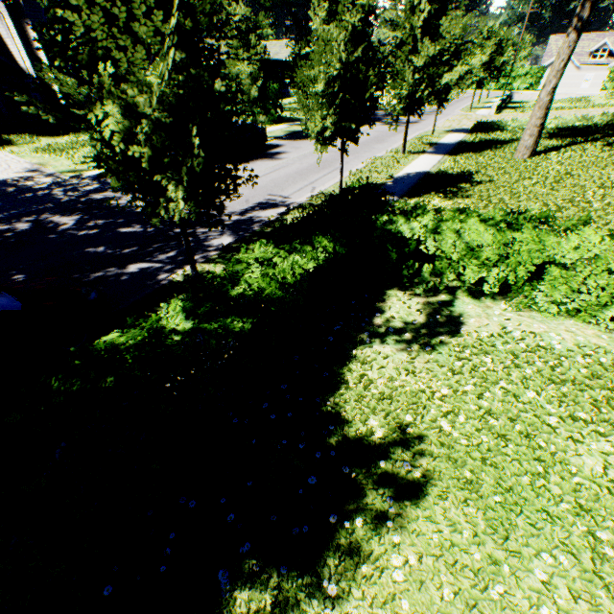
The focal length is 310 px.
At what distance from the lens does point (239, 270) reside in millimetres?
4766

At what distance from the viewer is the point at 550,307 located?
544 cm

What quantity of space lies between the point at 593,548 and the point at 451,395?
1.91 meters

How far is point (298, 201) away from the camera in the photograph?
12172mm

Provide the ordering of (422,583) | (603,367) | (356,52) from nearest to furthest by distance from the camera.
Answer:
1. (422,583)
2. (603,367)
3. (356,52)

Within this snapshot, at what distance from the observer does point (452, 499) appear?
333cm

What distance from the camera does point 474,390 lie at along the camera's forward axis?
438 cm

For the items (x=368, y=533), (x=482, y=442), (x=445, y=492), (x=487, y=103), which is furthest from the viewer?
(x=487, y=103)

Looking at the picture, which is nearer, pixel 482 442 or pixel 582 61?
pixel 482 442

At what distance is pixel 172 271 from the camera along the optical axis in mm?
8188

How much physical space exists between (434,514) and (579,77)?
83.3 m

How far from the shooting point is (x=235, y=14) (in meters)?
4.74

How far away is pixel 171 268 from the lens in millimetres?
8305

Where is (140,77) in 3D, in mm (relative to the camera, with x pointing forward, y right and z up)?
(3756, -2036, 2811)

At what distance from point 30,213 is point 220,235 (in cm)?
803

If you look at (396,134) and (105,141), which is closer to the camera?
(105,141)

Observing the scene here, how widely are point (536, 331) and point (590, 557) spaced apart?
11.1 ft

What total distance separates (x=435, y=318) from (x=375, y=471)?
3.29 m

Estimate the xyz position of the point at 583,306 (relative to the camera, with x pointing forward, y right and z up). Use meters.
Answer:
(5.05, 4.56, 0.01)

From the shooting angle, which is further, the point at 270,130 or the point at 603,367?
the point at 270,130

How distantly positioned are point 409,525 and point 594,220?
9879 mm

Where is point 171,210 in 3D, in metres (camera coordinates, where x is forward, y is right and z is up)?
(4.87, -2.15, 1.53)

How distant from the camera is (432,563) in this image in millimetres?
2912
